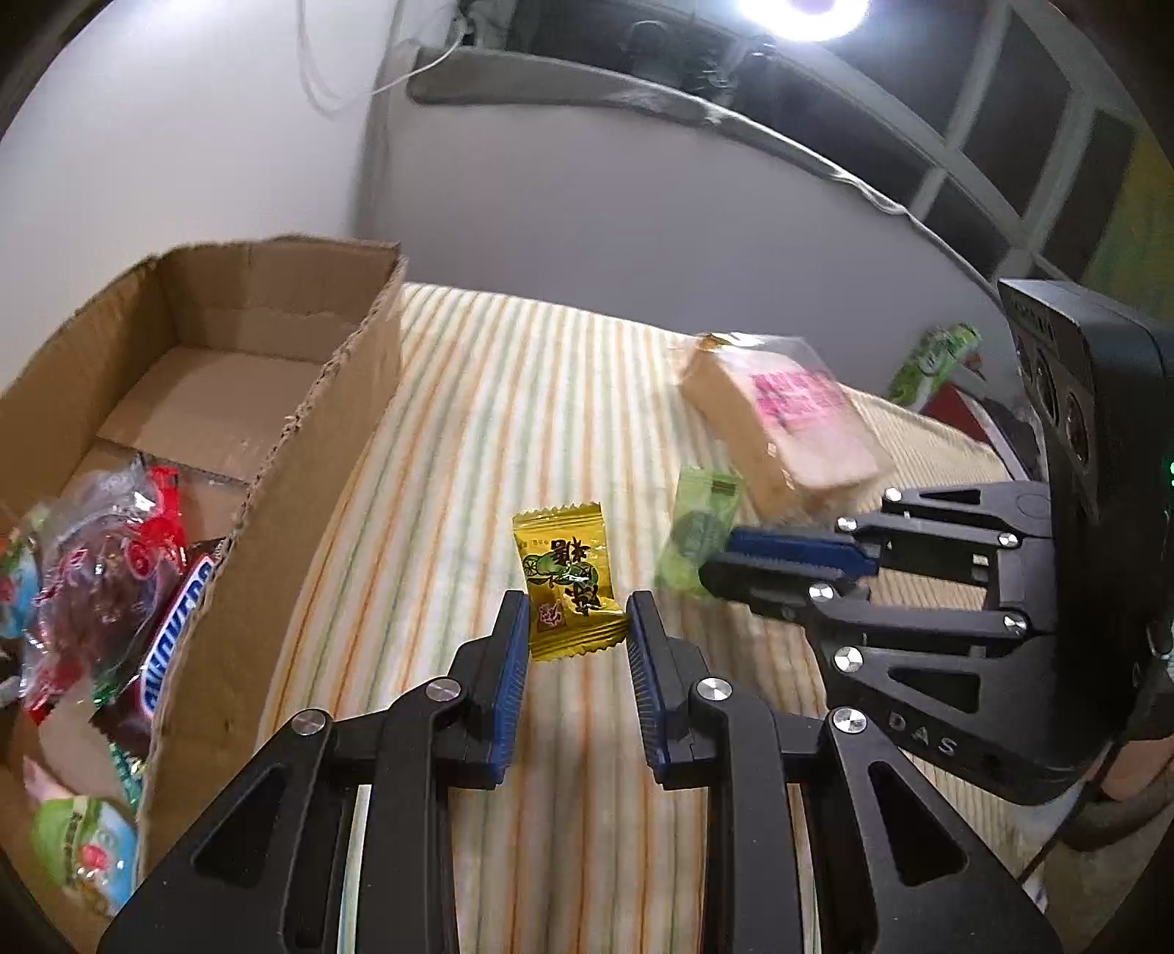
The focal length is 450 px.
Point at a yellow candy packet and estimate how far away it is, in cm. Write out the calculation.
Location: (566, 580)
Opposite edges: (527, 587), (610, 575)
Span in pixels = √((610 - 527)² + (587 - 575)²) = 84 px
True span ≈ 2.4 cm
Depth = focal length · true span / span in pixels = 450 · 2.4 / 84 = 12.9 cm
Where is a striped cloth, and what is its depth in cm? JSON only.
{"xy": [514, 397], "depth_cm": 21.0}
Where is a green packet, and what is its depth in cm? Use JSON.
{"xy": [932, 360], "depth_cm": 71.7}
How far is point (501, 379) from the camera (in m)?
0.22
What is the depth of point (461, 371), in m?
0.21
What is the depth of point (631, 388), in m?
0.23
